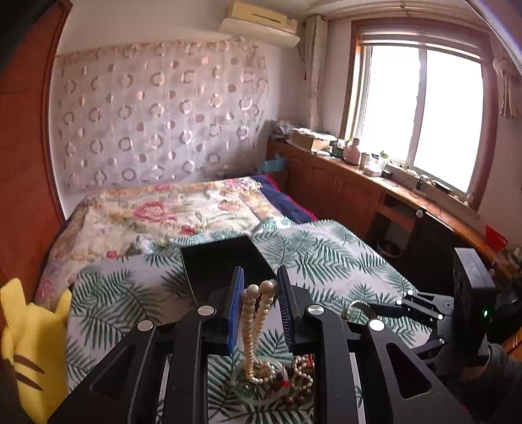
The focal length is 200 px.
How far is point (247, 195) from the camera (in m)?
1.352
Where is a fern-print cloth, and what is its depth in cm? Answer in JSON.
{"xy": [116, 293], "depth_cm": 27.2}
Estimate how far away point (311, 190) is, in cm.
182.7
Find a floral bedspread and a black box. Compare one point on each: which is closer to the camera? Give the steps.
Floral bedspread: pixel (104, 227), depth ≈ 80.8 cm
Black box: pixel (209, 264), depth ≈ 35.0 cm
Comparison: 35.0 < 80.8
Answer: black box
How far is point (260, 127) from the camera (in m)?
2.133
